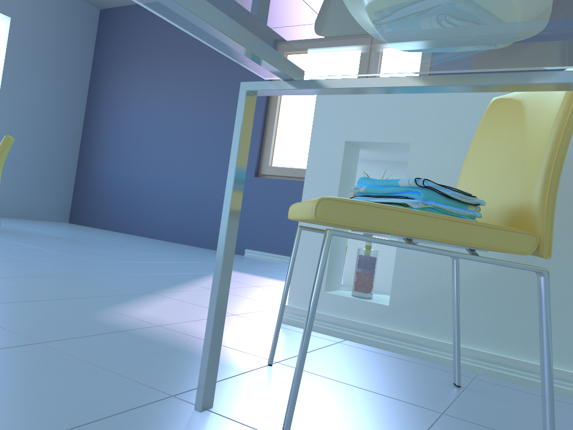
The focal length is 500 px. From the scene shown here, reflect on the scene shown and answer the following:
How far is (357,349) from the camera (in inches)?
56.3

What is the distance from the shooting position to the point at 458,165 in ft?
4.65

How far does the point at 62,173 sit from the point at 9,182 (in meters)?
0.61

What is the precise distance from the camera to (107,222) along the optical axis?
537 cm

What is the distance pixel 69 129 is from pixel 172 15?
548cm

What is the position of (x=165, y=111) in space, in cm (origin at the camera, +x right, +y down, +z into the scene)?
(-123, -106, 508)

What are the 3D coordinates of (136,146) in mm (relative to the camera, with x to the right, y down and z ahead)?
(-1591, -726, 5256)

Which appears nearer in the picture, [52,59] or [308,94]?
[308,94]

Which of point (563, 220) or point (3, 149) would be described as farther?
point (3, 149)

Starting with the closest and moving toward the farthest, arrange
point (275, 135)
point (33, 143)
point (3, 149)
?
point (3, 149) → point (275, 135) → point (33, 143)

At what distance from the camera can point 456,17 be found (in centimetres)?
55

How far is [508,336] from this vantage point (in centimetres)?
131

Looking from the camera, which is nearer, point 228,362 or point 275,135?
point 228,362

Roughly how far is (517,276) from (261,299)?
1071 mm

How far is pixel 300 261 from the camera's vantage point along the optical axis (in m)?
1.65

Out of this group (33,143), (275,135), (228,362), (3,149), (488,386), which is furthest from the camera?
(33,143)

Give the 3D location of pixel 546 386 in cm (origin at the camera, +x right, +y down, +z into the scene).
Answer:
(44, 29, 83)

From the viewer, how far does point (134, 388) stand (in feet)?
2.90

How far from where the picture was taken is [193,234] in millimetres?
4753

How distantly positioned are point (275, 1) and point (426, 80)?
0.78 feet

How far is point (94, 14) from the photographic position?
5.70 m

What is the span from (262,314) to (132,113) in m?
4.16

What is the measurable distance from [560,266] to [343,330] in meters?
0.63
